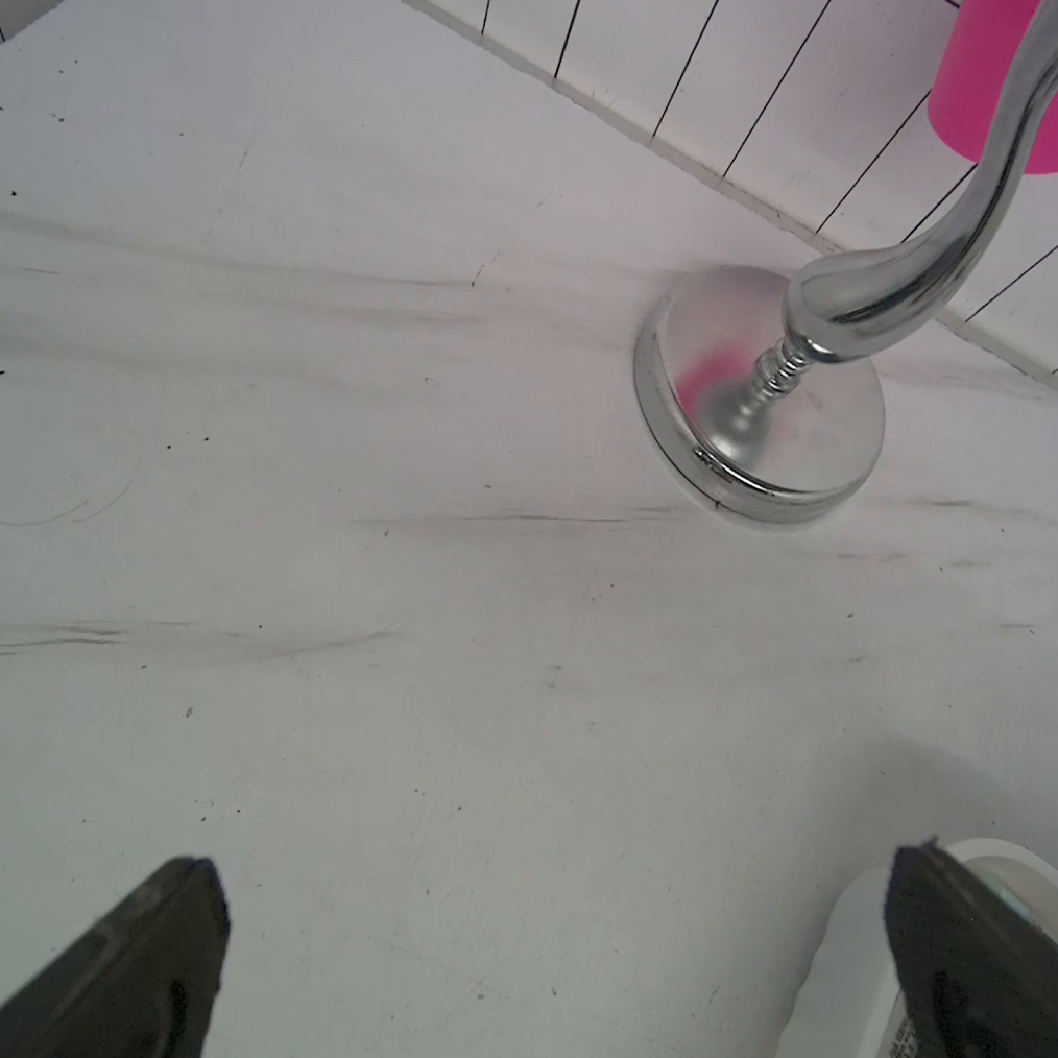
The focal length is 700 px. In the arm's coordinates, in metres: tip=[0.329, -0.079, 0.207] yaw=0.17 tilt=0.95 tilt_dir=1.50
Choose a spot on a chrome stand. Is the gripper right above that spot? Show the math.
Chrome stand: at (762, 412)
Spot straight below the gripper: (370, 855)
Gap right in the picture ≈ 0.181 m
Gap up in the picture ≈ 0.195 m
Picture right, in the arm's axes = (cos(yaw), sin(yaw)) = (cos(0.17), sin(0.17)) = (0.986, 0.169)
Picture up, in the arm's axes = (-sin(yaw), cos(yaw)) = (-0.169, 0.986)
Move = gap right × picture right + gap up × picture up = 0.181 × (0.986, 0.169) + 0.195 × (-0.169, 0.986) = (0.146, 0.223) m
Goal = tip + move = (0.329, -0.079) + (0.146, 0.223) = (0.475, 0.144) m
Distance to move = √(0.146² + 0.223²) = 0.267 m
Lined up (within 0.02 m)? 0.267 ≥ 0.02, so no
